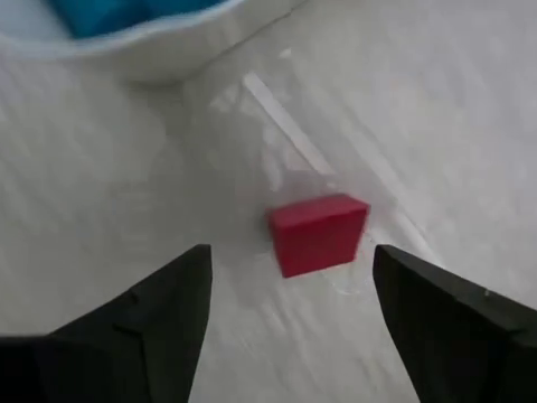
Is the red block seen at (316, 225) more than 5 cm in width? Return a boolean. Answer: False
